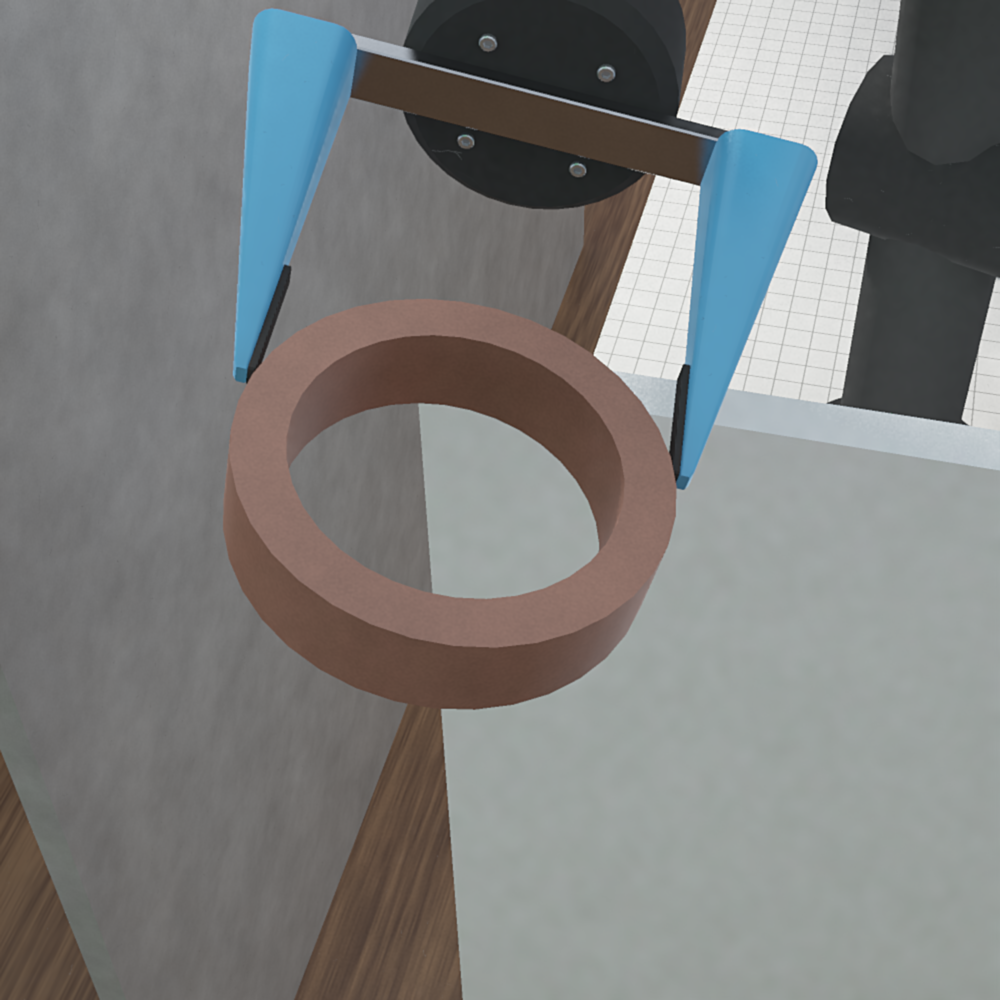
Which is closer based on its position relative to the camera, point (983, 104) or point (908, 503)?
point (908, 503)

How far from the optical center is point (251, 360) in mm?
378

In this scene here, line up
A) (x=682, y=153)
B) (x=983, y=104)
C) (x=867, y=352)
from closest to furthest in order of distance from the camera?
1. (x=682, y=153)
2. (x=983, y=104)
3. (x=867, y=352)

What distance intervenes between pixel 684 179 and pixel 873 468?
141 mm

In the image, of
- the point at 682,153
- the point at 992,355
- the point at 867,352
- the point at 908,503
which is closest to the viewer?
the point at 682,153

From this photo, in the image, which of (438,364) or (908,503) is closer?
(438,364)

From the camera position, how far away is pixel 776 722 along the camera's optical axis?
66.6cm

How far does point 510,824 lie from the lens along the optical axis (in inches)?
30.34

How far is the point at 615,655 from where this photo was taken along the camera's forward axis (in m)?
0.663

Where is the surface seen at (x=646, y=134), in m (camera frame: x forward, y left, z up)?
(0.460, -0.042, 0.104)

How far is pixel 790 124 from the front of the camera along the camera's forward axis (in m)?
1.066

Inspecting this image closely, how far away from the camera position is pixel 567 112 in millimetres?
458

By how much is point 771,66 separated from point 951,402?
45.6 cm

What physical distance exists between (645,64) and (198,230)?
20.83 inches

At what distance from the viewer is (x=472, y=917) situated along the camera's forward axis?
2.759 feet

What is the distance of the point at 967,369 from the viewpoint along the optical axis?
0.730 metres

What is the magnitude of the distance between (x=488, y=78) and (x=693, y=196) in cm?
57.3

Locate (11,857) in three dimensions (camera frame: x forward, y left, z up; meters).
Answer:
(1.518, 0.457, -0.335)

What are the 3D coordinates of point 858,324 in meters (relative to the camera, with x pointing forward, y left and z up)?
(0.733, -0.162, 0.079)

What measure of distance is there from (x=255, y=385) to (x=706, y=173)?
0.167 metres

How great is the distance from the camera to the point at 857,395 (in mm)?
752

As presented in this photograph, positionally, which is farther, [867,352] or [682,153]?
[867,352]

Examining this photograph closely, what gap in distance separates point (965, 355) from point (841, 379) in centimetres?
16.5
